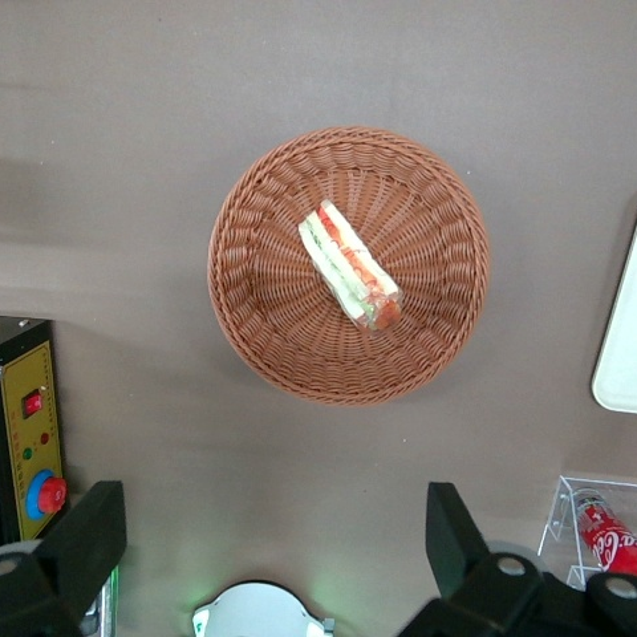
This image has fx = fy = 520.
The physical width of the basket at (250, 284) comes out to 11.4 in.
